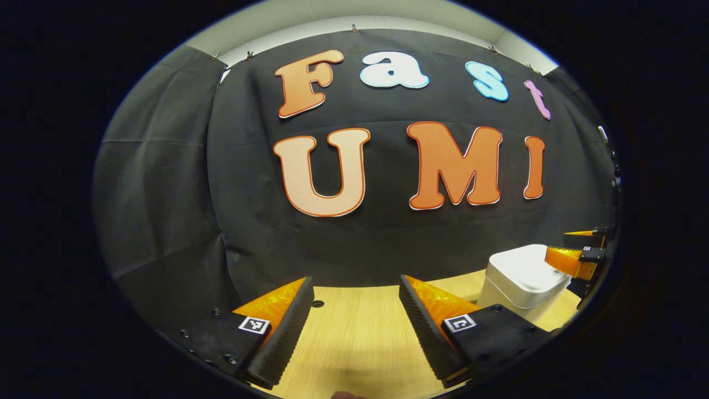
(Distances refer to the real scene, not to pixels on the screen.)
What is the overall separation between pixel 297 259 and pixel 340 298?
0.773 ft

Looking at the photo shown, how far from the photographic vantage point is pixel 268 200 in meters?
0.56

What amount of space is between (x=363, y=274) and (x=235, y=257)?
46.7cm

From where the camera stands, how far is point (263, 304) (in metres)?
0.09

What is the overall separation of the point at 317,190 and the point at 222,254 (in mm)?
419

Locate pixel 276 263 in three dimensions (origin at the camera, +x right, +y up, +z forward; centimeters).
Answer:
(-29.0, -25.3, 58.3)

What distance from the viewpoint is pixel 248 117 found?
19.74 inches

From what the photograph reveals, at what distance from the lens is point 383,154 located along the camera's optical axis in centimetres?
50.5

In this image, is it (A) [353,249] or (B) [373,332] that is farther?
(A) [353,249]

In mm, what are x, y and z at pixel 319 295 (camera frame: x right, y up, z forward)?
(-138, -409, 601)

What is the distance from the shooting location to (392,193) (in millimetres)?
526

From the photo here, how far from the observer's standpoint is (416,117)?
1.554ft

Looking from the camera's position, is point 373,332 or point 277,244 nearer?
point 373,332

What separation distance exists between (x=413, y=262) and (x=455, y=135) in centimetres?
51.6

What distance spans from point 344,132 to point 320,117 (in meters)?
0.10

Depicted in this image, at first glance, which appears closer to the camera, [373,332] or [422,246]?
[373,332]

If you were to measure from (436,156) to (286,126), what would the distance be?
499mm

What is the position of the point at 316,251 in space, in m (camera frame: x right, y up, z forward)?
(-0.132, -0.190, 0.585)

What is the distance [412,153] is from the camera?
1.628 ft

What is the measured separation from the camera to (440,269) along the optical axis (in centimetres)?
57.8

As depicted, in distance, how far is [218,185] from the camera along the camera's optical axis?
46.6 cm
